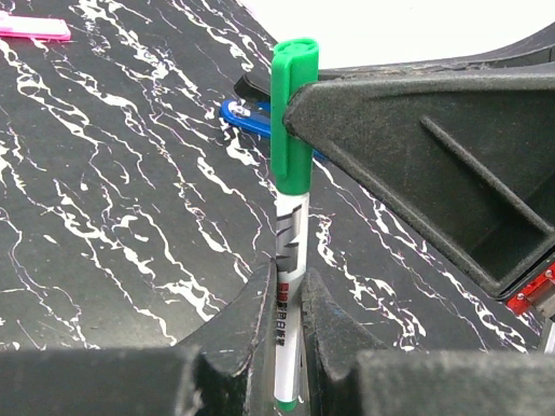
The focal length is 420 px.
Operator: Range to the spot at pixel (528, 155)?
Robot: 11.8 cm
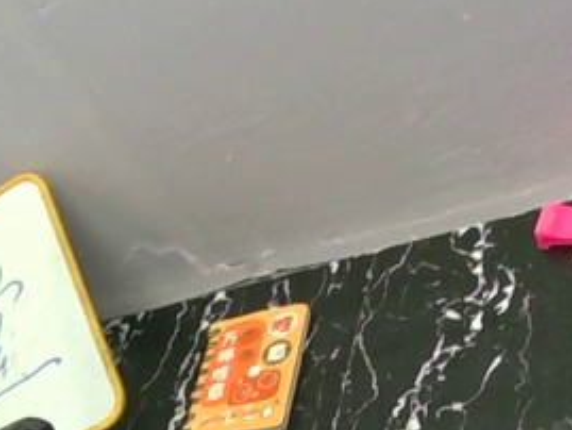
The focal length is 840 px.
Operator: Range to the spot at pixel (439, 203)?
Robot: 57.6 cm
